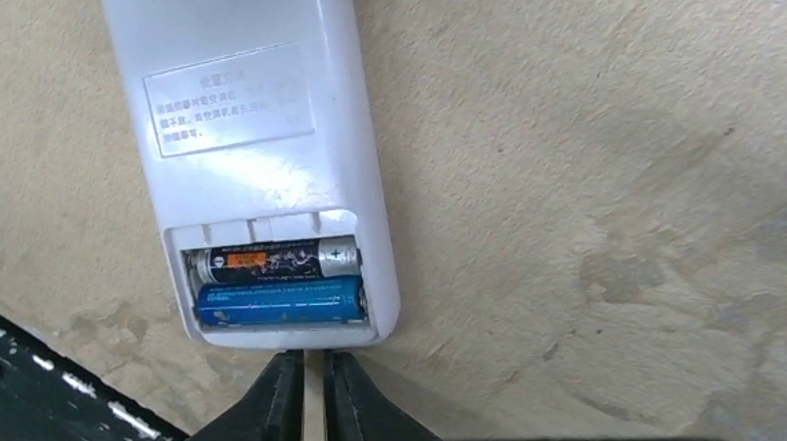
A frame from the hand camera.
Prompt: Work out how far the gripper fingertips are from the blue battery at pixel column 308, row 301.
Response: roughly 0.8 inches

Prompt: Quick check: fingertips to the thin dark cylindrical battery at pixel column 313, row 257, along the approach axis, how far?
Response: roughly 0.3 inches

